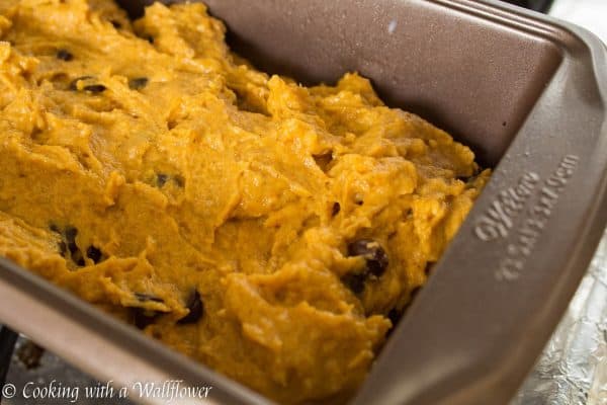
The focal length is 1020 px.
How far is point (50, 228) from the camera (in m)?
0.250
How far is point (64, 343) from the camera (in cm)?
19.3
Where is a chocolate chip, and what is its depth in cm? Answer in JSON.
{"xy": [370, 255], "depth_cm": 24.4}
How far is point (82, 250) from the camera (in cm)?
24.8
